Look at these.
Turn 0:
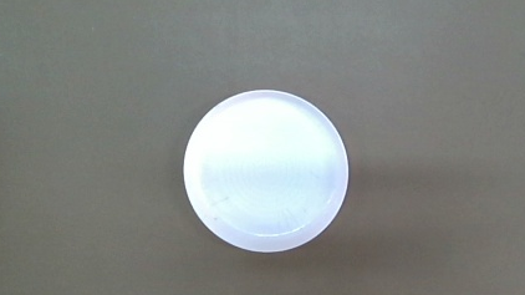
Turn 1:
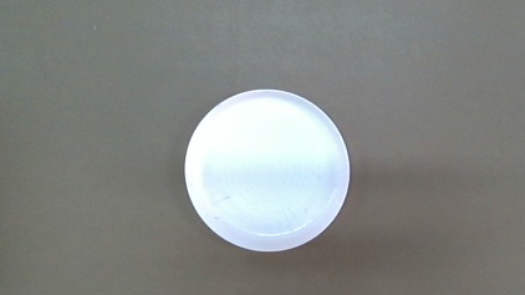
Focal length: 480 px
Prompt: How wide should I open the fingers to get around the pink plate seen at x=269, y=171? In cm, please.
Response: 18.5 cm

